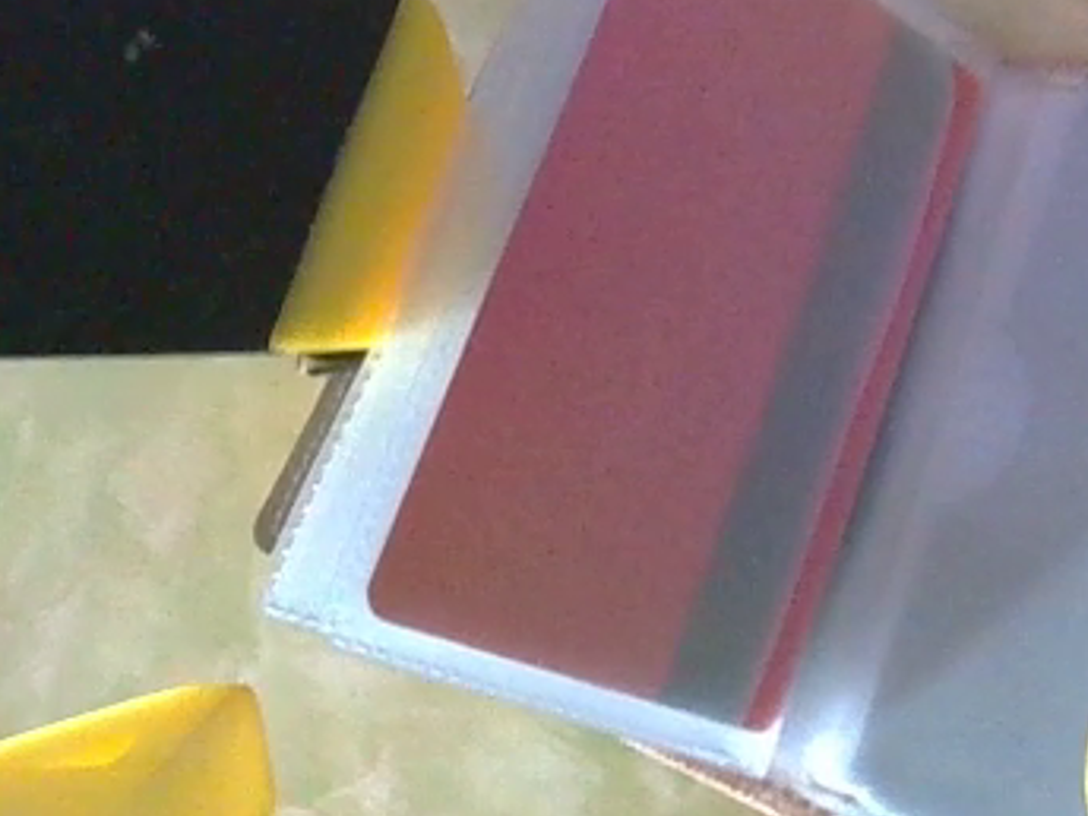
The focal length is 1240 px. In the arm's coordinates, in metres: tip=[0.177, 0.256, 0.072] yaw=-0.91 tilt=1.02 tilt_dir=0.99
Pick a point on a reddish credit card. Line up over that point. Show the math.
Reddish credit card: at (665, 396)
Spot straight below the gripper: (902, 793)
Offset right in the image ~ -0.012 m
Offset up in the image ~ 0.037 m
Image right, in the arm's axes = (cos(yaw), sin(yaw)) = (cos(-0.91), sin(-0.91)) = (0.614, -0.790)
Image up, in the arm's axes = (-sin(yaw), cos(yaw)) = (0.790, 0.614)
Move = offset right * image right + offset up * image up = -0.012 * (0.614, -0.790) + 0.037 * (0.790, 0.614) = (0.022, 0.032) m
Goal = tip + move = (0.177, 0.256) + (0.022, 0.032) = (0.199, 0.288) m
Distance to move = sqrt(0.022**2 + 0.032**2) = 0.039 m
Lined up before moving (within 0.02 m)? 0.039 >= 0.02, so no
